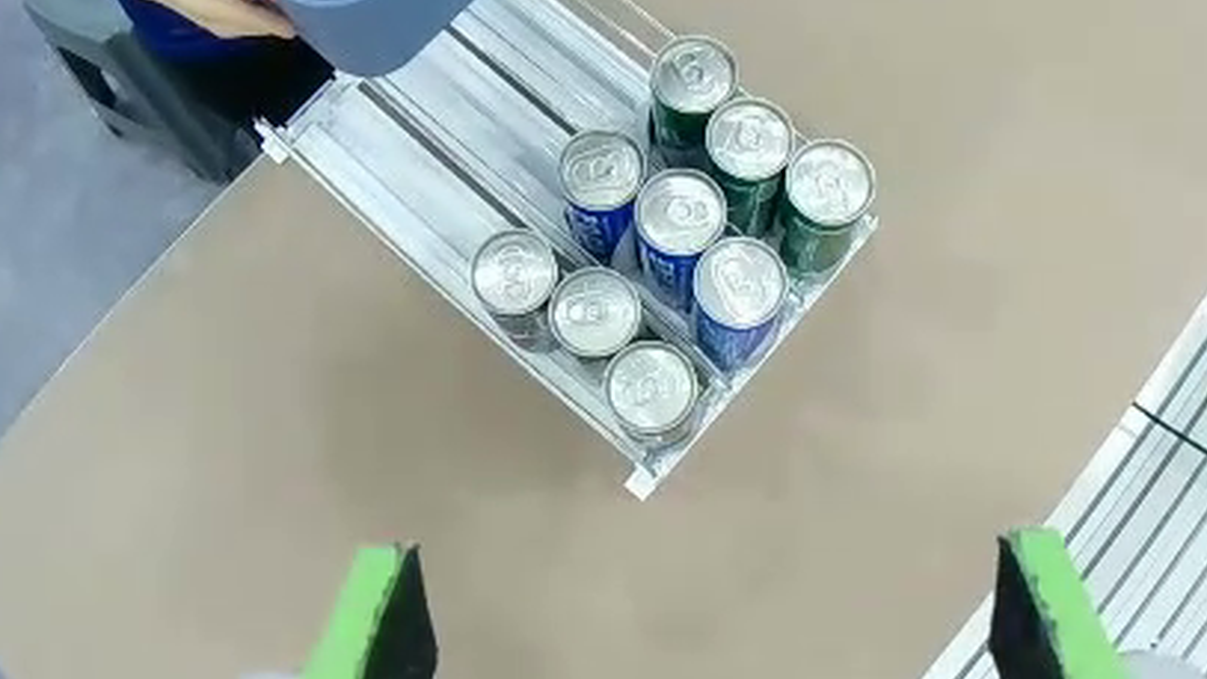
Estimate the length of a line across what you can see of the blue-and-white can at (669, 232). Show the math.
Actual size ~ 4.1 cm
Edge pixels: (635, 218), (703, 247)
Apparent size = sqrt((703 - 635)**2 + (247 - 218)**2) = 74 px
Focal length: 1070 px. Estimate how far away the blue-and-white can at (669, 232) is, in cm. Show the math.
Depth = focal length * actual size / apparent size = 1070 * 4.1 / 74 = 59.3 cm
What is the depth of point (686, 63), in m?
0.62
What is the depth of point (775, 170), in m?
0.61
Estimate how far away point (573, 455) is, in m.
0.69
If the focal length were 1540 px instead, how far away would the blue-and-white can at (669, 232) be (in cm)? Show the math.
Depth = focal length * actual size / apparent size = 1540 * 4.1 / 74 = 85.3 cm
